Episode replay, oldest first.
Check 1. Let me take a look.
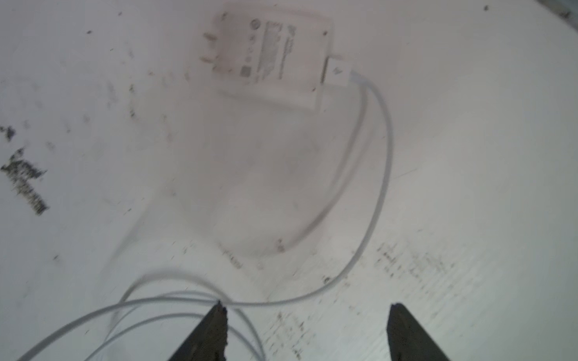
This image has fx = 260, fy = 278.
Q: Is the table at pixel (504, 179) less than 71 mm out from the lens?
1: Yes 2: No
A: 2
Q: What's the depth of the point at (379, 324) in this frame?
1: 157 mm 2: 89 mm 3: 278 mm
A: 1
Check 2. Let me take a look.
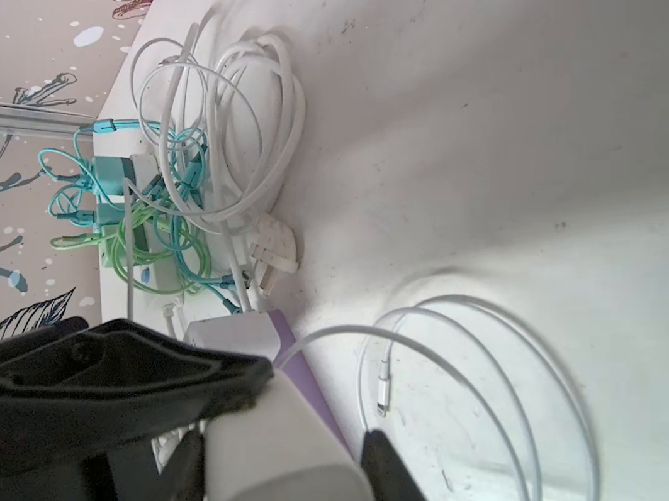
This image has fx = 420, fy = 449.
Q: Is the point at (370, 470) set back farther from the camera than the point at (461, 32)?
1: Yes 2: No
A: 2
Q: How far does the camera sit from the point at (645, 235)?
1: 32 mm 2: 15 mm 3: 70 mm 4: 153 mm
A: 4
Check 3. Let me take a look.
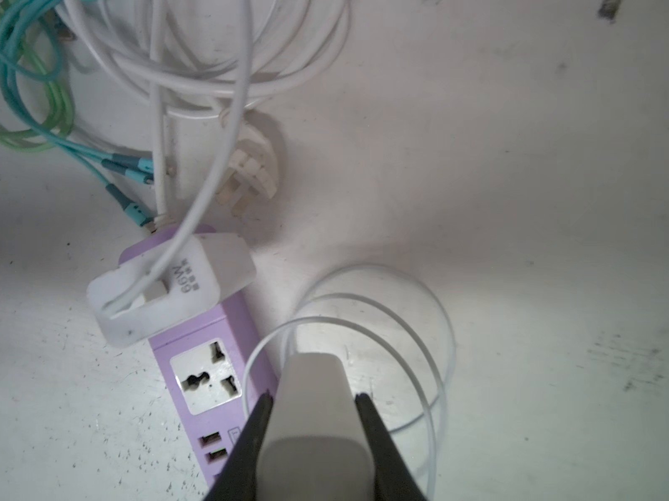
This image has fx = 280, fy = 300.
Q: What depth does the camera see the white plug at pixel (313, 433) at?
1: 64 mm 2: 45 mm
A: 1
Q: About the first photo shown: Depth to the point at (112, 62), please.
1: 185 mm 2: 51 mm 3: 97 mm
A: 1
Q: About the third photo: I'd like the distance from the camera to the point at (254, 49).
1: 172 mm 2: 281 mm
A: 1
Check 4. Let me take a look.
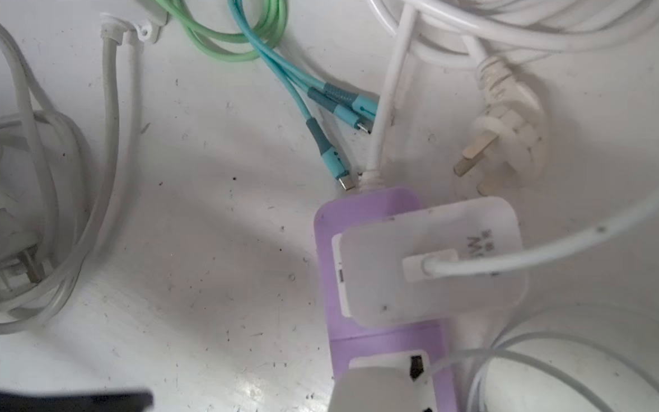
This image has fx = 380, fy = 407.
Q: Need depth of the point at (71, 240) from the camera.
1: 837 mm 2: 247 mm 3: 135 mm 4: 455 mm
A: 2
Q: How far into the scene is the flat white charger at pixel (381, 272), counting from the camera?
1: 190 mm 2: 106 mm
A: 2
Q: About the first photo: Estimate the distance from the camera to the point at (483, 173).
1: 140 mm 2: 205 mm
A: 1
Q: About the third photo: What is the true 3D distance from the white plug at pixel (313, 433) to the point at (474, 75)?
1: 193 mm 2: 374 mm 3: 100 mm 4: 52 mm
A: 1
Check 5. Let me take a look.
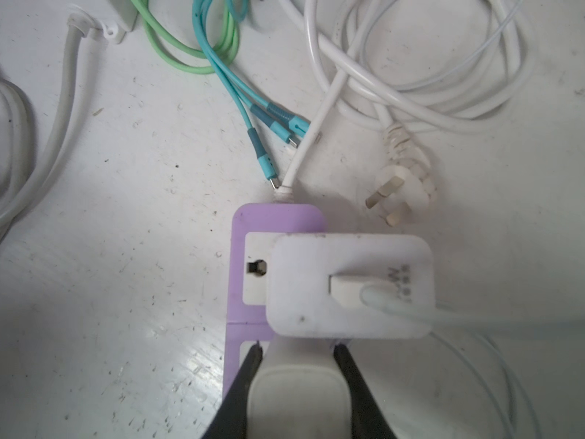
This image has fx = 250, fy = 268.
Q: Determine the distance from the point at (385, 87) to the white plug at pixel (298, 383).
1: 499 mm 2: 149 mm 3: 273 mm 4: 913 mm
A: 2
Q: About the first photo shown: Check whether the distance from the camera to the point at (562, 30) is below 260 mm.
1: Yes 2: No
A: 1
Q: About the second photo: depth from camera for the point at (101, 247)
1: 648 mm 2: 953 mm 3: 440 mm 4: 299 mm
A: 3
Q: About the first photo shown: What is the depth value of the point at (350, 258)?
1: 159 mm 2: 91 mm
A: 1
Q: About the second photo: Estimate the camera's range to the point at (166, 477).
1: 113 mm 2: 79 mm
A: 2
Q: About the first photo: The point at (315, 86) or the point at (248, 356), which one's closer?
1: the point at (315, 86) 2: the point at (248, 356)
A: 1
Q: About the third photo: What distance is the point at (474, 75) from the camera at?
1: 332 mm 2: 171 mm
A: 2
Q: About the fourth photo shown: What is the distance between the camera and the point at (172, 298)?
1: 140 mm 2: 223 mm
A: 2
